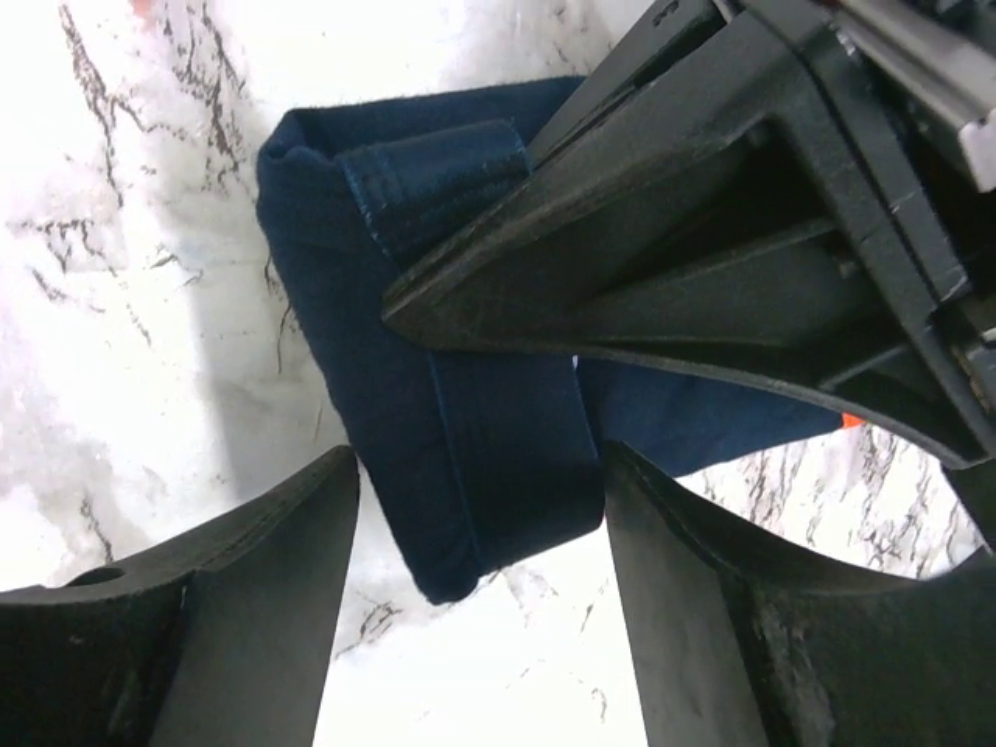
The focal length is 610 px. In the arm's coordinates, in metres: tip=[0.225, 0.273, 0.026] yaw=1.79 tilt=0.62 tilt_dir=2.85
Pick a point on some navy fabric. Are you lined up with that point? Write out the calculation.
Navy fabric: at (475, 444)
Spot straight below the gripper: (477, 457)
Offset right in the picture ≈ -0.005 m
Offset up in the picture ≈ 0.010 m
Picture right, in the arm's axes = (cos(yaw), sin(yaw)) = (cos(1.79), sin(1.79)) = (-0.217, 0.976)
Picture up, in the arm's axes = (-sin(yaw), cos(yaw)) = (-0.976, -0.217)
Move = offset right × picture right + offset up × picture up = -0.005 × (-0.217, 0.976) + 0.010 × (-0.976, -0.217) = (-0.009, -0.007) m
Target = tip + move = (0.225, 0.273) + (-0.009, -0.007) = (0.216, 0.266) m
Length of the move = √((-0.009)² + (-0.007)²) = 0.011 m
Lined up (within 0.02 m)? 0.011 < 0.02, so yes
